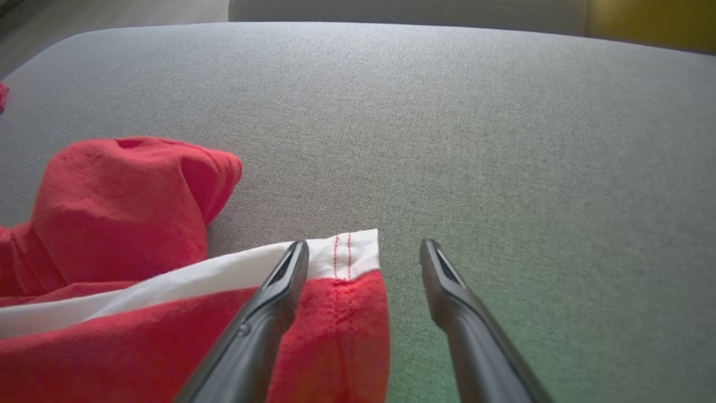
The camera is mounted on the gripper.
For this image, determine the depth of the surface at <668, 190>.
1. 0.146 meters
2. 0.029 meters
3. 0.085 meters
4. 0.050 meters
1
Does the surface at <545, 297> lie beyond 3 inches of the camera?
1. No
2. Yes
2
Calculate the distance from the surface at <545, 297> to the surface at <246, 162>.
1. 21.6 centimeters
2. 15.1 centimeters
1
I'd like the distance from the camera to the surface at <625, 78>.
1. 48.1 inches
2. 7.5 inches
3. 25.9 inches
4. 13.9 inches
2
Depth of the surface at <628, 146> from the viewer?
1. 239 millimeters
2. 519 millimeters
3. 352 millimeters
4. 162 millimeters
4
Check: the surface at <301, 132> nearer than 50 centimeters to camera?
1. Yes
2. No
1
